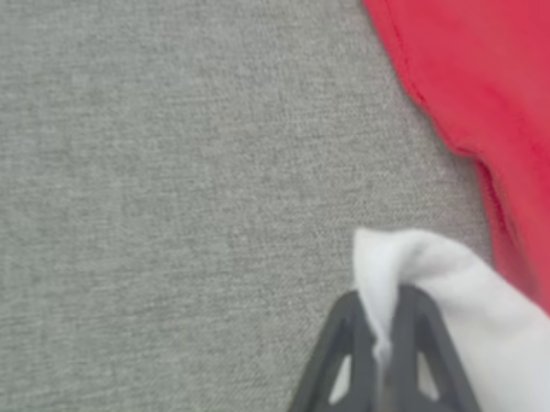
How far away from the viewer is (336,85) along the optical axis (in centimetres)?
20.4

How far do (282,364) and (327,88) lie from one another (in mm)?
86

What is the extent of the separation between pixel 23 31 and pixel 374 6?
4.06 inches

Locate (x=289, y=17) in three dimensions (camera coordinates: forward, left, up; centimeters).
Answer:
(22.3, -0.5, 5.8)

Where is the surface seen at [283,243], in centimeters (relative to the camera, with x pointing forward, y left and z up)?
(17.1, -0.3, -0.9)

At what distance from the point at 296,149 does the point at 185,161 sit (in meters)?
0.028

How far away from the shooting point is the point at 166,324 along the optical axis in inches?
6.27

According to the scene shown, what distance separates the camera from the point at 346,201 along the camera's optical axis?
17.8 cm

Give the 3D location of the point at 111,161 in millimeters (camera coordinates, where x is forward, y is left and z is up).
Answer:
(187, 40, 11)

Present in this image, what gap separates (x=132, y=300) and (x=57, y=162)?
0.150ft

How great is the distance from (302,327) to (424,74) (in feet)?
0.291

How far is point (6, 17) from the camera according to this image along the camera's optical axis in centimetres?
22.4

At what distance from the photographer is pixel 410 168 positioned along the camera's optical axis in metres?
0.185

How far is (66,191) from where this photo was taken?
0.597 ft

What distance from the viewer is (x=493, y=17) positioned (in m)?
0.222

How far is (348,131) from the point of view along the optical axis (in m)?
0.193

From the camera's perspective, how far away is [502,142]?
18.6cm
